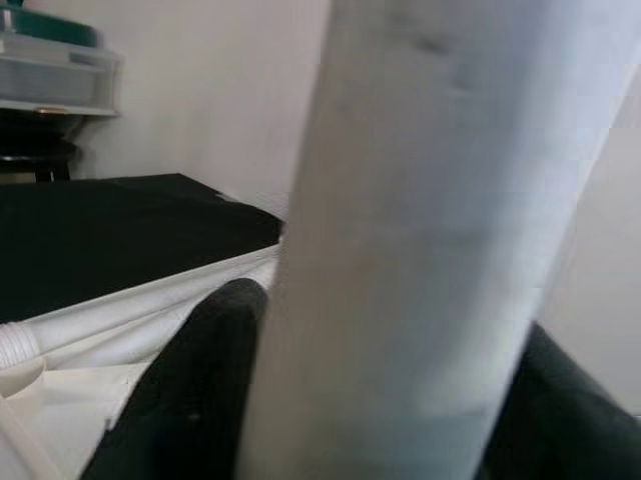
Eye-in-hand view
Estimate depth: point (94, 336). (in centimeters) Just the number.

36.8

Next: point (331, 214) or point (9, 354), which is closer to the camera?

point (331, 214)

Guess how far point (234, 261) is from the lens. (in centimeters) Just the number.

56.4

how far away is point (278, 87) from the camera in this shot
(in centimeters) Just the number.

78.6

Does the camera see point (335, 253) at a greater distance than point (70, 439)? True or false?

False.

I'm wondering how far point (9, 354) is from point (335, 253). (in centimeters) Just the number.

37.7

